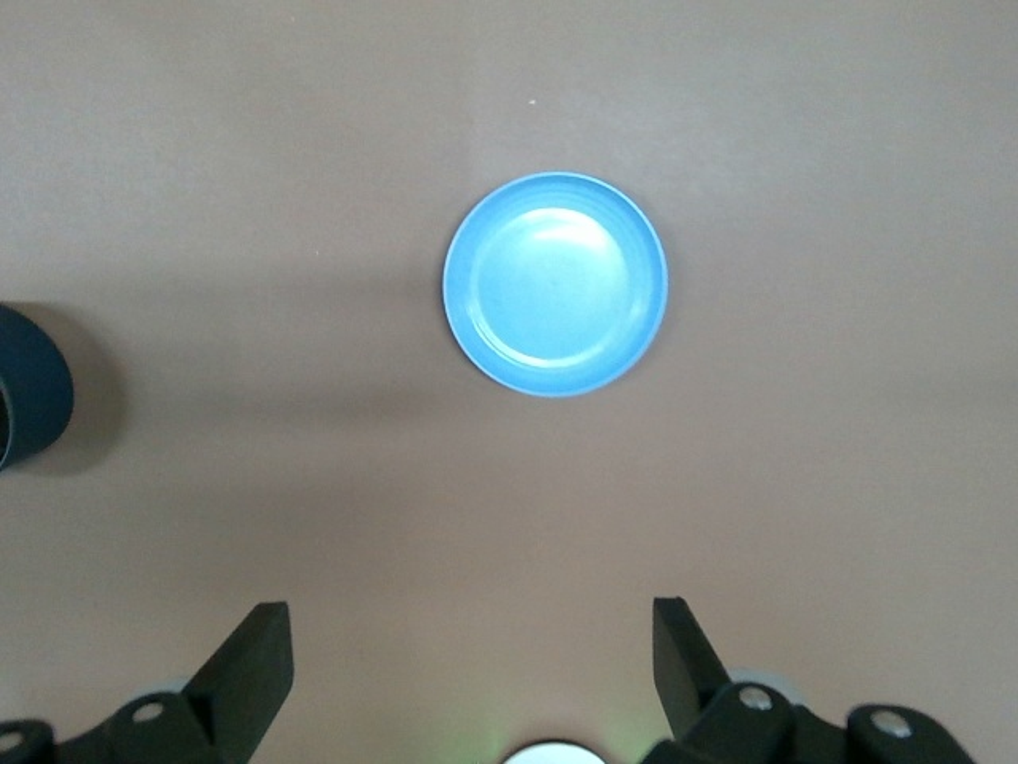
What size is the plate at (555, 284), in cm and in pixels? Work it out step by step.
Real span ≈ 20.2 cm
Opposite edges: (441, 284), (668, 284)
Span in the image = 668 - 441 = 227 px
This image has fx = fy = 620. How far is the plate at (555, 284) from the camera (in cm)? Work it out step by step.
Depth = focal length · real span / span in the image = 620 · 20.2 / 227 = 55.2 cm
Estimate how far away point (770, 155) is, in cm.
53.1
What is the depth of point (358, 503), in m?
0.624
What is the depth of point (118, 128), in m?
0.530
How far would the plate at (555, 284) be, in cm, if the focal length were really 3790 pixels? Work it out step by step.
Depth = focal length · real span / span in the image = 3790 · 20.2 / 227 = 337.3 cm
